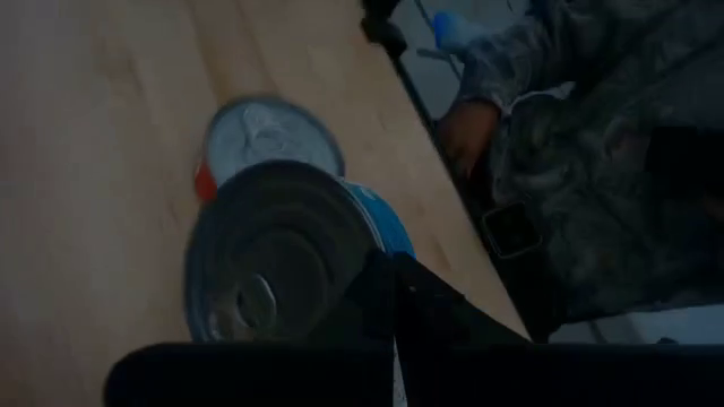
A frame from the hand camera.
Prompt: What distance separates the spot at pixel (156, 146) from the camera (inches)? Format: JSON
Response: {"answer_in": 7.8}

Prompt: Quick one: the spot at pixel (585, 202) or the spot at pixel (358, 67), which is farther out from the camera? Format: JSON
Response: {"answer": "spot at pixel (585, 202)"}

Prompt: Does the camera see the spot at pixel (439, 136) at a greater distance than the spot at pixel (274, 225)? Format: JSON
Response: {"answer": true}

